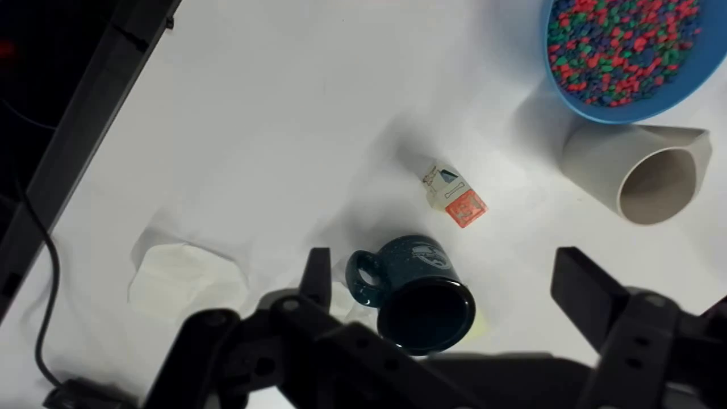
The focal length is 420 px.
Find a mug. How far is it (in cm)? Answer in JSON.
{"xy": [425, 320], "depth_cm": 47.1}
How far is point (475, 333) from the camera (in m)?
0.561
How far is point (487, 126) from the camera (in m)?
0.436
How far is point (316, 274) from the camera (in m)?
0.136
